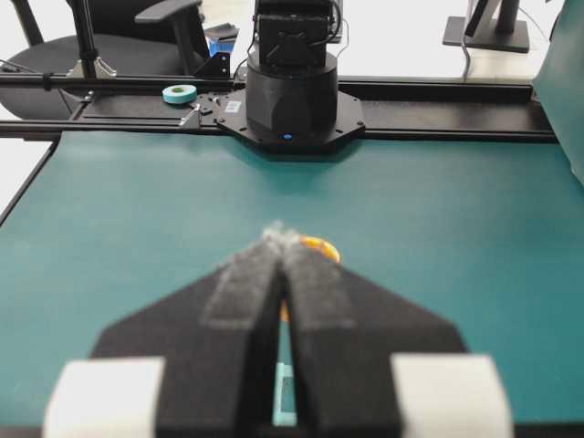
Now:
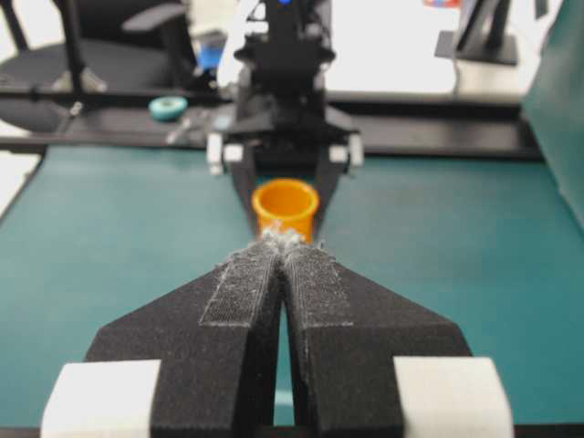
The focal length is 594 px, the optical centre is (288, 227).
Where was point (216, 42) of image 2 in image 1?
[227, 38]
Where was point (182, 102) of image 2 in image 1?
[194, 90]
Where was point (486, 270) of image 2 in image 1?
[499, 246]
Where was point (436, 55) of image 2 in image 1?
[444, 41]
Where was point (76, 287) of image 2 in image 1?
[92, 265]
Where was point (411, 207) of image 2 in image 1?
[423, 187]
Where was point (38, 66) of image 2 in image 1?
[50, 59]
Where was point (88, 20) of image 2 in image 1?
[99, 14]
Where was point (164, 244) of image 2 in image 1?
[178, 223]
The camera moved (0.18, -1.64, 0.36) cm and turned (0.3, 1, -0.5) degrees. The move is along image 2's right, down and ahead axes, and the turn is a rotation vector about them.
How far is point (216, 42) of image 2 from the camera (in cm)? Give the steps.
In image 1: (227, 38)
Lens distortion: small
Without the rotation = (227, 38) rotated by (-0.3, -1, 0.5) degrees = (218, 40)
Disparity in x = 218 - 216 = 2 px, too small to triangulate
Depth ≈ 171.7 cm
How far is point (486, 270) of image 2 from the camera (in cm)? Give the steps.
In image 1: (499, 246)
Lens distortion: small
Without the rotation = (499, 246) rotated by (-0.3, -1, 0.5) degrees = (487, 251)
Disparity in y = 251 - 270 = -19 px
Pixels from centre = 251 - 227 = 24 px
Depth = (focal length · move down - pixels from centre · move ahead) / disparity = (594 · (-1.64) - 24 · 0.36) / (-19) = (-974.16 - 8.64) / (-19) = -982.8 / (-19) = 51.7 cm
